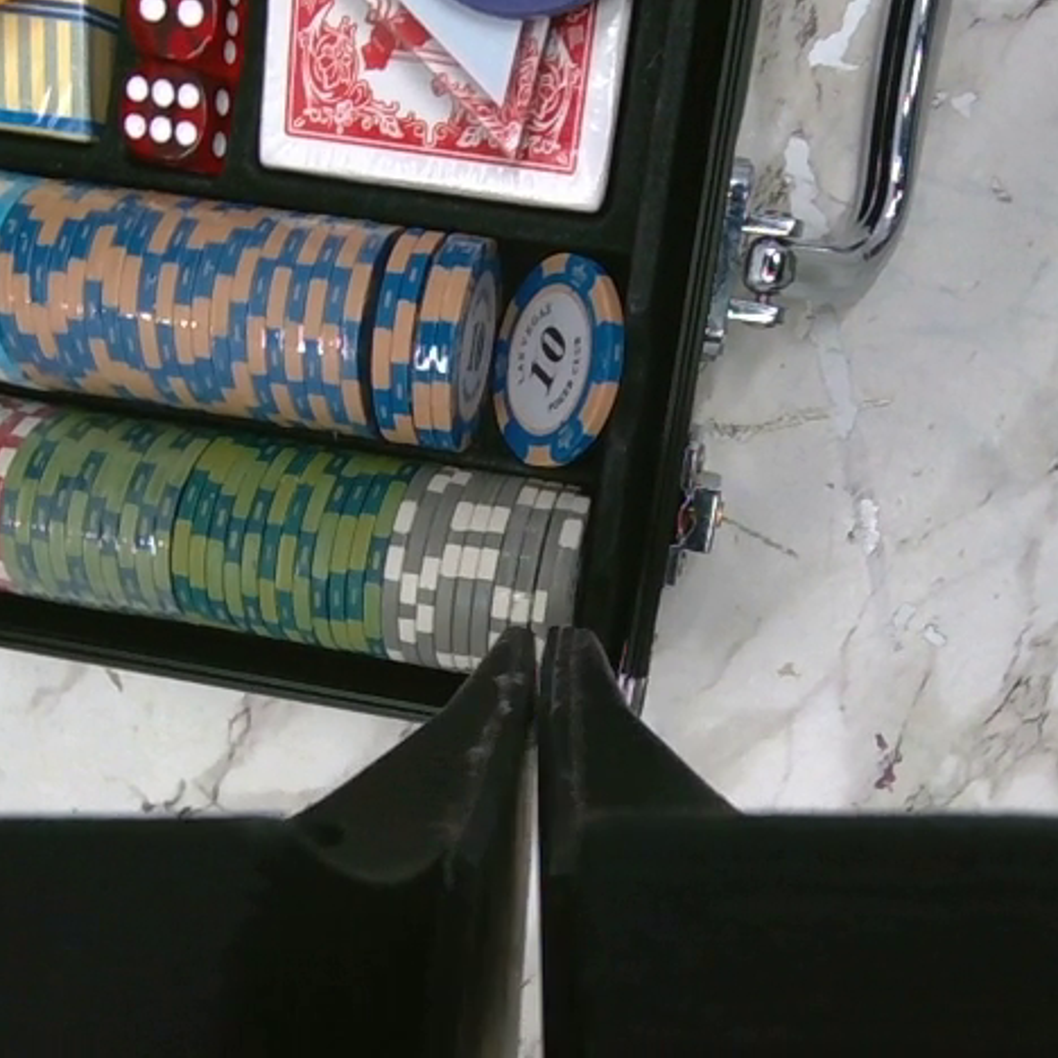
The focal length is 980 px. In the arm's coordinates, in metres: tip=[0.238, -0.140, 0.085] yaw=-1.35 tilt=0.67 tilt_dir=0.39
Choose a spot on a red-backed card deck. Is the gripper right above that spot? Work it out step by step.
Red-backed card deck: at (376, 98)
Spot straight below the gripper: (574, 601)
Gap right in the image ≈ -0.039 m
Gap up in the image ≈ 0.089 m
Image right, in the arm's axes = (cos(yaw), sin(yaw)) = (cos(-1.35), sin(-1.35)) = (0.219, -0.976)
Image up, in the arm's axes = (-sin(yaw), cos(yaw)) = (0.976, 0.219)
Move = gap right × image right + gap up × image up = -0.039 × (0.219, -0.976) + 0.089 × (0.976, 0.219) = (0.078, 0.058) m
Goal = tip + move = (0.238, -0.140) + (0.078, 0.058) = (0.316, -0.082) m
Length of the move = √(0.078² + 0.058²) = 0.097 m
Lined up (within 0.02 m)? 0.097 ≥ 0.02, so no
